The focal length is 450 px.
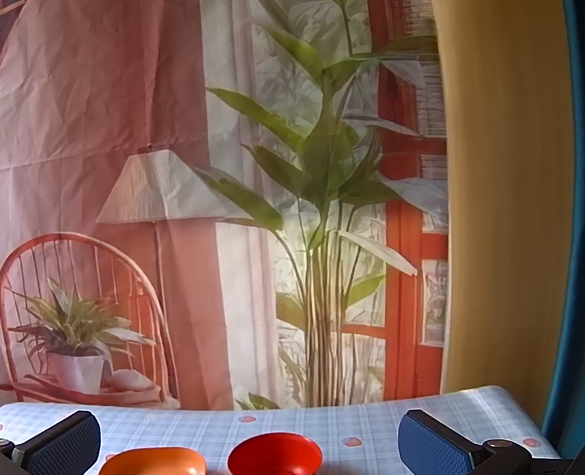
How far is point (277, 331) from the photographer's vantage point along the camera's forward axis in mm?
824

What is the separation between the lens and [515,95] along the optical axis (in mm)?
719

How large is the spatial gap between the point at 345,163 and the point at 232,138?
192 millimetres

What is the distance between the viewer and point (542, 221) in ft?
2.48

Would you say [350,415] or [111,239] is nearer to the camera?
[350,415]

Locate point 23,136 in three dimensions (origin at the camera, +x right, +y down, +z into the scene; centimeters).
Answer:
(-53.1, -22.3, 80.5)

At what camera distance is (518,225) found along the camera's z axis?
0.76m

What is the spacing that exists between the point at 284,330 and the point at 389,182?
320mm

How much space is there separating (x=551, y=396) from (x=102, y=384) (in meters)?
0.92

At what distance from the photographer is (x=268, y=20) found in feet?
2.40

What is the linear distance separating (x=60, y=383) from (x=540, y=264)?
1.01m

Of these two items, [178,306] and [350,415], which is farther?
[178,306]

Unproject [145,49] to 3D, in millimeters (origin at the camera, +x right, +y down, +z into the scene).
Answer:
(-253, -346, 756)

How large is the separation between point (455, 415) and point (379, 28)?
2.125ft

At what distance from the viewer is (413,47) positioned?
717mm

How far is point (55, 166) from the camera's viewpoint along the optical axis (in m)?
0.81

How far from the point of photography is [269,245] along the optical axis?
0.80 metres

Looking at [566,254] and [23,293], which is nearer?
[566,254]

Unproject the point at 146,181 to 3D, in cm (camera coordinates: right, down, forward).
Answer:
(-25.7, -10.5, 79.3)

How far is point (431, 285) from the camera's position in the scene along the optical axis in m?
0.77

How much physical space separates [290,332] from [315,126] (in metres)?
0.36
